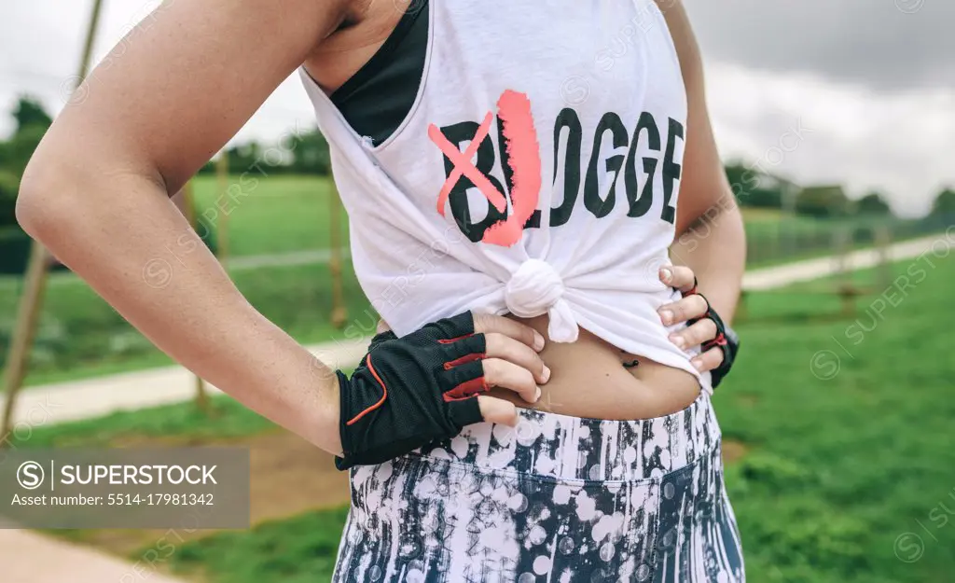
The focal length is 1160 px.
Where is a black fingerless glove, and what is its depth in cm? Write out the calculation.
Position in the image: (411, 392)
Opposite edges: (335, 459), (482, 335)
Size in pixels = sqrt((482 - 335)^2 + (459 - 335)^2) = 192 px
True size: about 15.8 cm
Depth = focal length * true size / size in pixels = 1160 * 15.8 / 192 = 95.5 cm
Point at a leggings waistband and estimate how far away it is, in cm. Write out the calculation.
Position in the image: (585, 443)
Opposite edges: (415, 452), (719, 435)
Size in pixels = sqrt((719 - 415)^2 + (452 - 435)^2) = 304 px
True size: about 25.1 cm
Depth = focal length * true size / size in pixels = 1160 * 25.1 / 304 = 95.8 cm
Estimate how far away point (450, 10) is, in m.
0.96
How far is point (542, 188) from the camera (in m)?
0.97
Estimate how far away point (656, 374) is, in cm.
102.9
